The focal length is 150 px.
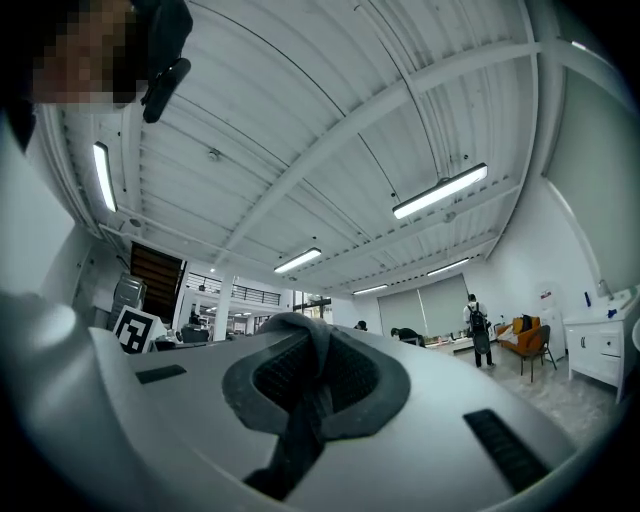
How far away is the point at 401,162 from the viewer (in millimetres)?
1394

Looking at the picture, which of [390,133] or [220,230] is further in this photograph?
[220,230]

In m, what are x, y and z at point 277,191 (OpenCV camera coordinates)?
(-0.452, -0.622, 1.507)

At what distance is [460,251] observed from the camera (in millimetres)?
2961

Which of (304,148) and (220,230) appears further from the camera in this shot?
(220,230)

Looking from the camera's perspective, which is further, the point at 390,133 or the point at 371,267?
the point at 371,267

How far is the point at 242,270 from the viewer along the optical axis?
359.8 cm

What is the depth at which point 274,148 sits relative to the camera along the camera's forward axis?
127.4 centimetres

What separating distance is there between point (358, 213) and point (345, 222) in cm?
26.4

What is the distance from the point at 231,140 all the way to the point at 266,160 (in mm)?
402

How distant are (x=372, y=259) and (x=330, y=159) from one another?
8.687 ft

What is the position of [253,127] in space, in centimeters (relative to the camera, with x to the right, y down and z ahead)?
(-59.5, -109.5, 106.2)

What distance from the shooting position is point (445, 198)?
180.0 cm

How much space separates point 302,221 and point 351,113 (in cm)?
154.3

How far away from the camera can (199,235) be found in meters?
2.41

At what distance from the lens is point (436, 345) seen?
3.68m

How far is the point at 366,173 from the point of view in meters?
1.55

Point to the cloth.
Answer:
[321, 342]
